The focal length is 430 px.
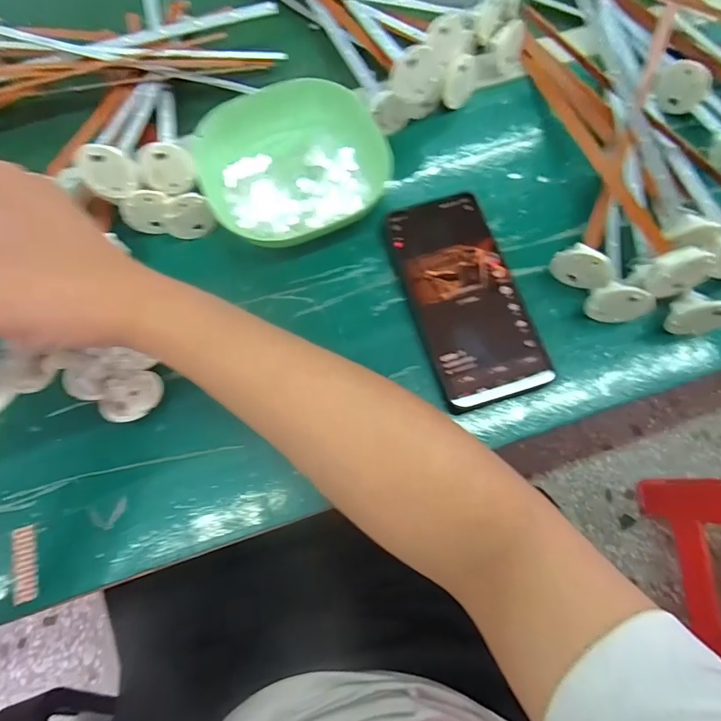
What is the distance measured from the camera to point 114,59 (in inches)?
15.24

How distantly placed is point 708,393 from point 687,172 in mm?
981

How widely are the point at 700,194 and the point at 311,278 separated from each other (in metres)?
0.29

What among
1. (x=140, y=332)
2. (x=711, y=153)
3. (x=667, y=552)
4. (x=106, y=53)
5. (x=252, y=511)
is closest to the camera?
(x=140, y=332)

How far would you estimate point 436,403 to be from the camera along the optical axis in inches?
11.89

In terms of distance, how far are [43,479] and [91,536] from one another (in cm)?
5.7

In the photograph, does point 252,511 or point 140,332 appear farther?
point 252,511

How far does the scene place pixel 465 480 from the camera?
8.36 inches

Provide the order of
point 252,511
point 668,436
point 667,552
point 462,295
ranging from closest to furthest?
point 252,511 → point 462,295 → point 667,552 → point 668,436

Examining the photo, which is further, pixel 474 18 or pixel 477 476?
pixel 474 18

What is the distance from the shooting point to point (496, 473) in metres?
0.22

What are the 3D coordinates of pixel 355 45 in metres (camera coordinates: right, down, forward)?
(-0.004, -0.283, 0.386)

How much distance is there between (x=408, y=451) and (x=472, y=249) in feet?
0.59

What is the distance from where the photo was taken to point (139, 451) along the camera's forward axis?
0.30 m

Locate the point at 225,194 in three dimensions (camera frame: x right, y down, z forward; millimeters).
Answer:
(-110, -136, 350)

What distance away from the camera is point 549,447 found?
1.02m

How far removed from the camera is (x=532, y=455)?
102.1 cm

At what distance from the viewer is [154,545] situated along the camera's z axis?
0.903 feet

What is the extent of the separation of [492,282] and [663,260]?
0.10 meters

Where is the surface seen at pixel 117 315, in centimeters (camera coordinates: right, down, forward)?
(-11.2, -2.1, 19.8)

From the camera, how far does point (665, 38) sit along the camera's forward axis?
377 mm

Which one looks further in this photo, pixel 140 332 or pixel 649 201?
pixel 649 201

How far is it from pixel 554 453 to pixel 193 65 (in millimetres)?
1001
